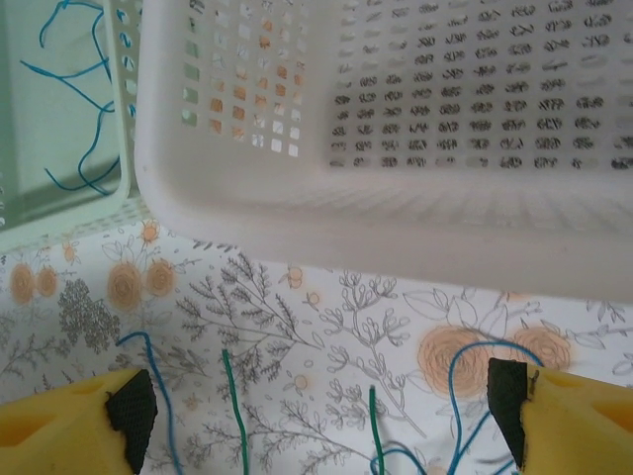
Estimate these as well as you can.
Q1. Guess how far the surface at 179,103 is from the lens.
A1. approx. 17 cm

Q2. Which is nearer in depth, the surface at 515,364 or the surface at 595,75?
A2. the surface at 515,364

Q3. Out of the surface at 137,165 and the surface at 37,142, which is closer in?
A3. the surface at 137,165

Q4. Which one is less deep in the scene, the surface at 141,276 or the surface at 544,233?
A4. the surface at 544,233

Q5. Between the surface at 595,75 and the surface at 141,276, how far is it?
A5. approx. 32 cm

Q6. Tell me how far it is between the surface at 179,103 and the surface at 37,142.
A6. approx. 29 cm

